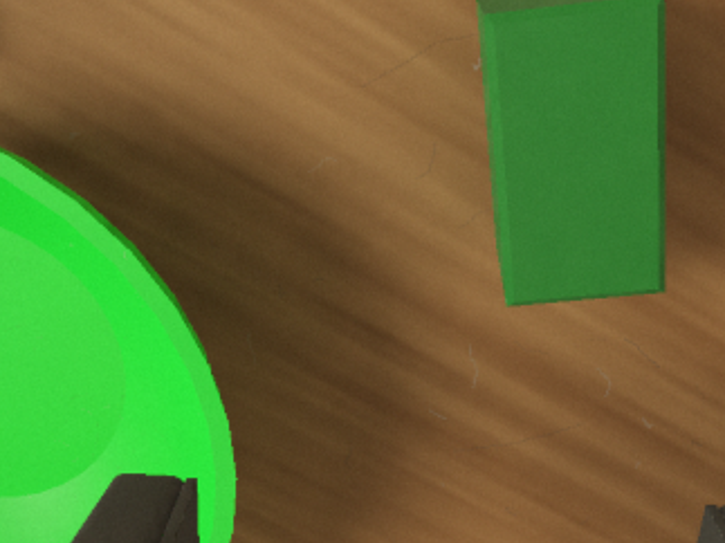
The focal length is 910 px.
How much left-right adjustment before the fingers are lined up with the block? 1.7 cm to the right
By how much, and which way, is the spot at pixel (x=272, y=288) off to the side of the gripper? 2.8 cm to the left
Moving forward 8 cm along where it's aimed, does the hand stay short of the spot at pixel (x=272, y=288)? Nope
